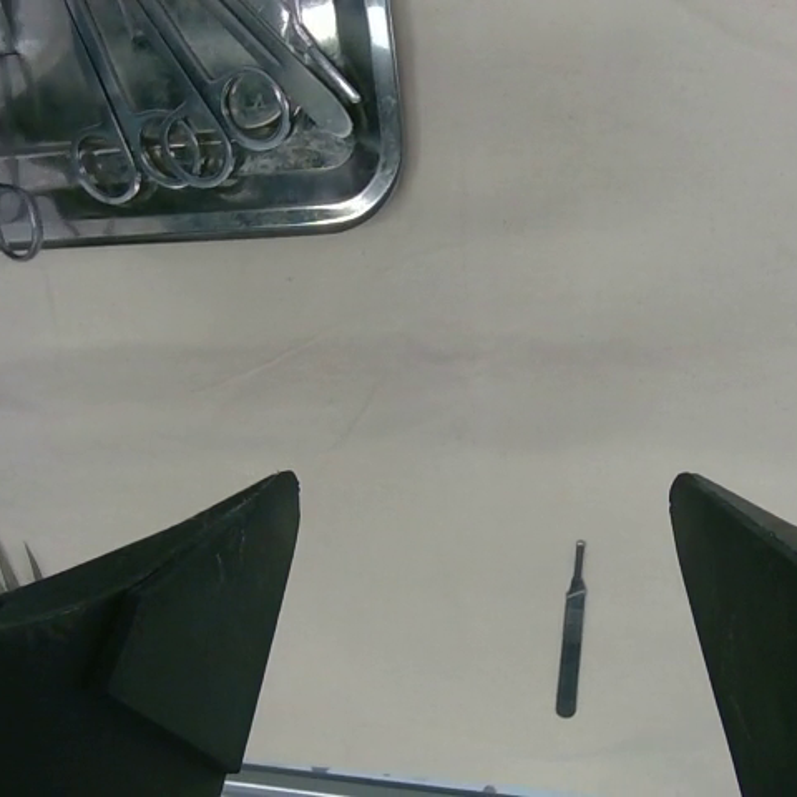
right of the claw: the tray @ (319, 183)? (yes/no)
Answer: No
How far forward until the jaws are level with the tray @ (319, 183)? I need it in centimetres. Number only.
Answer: 14.3
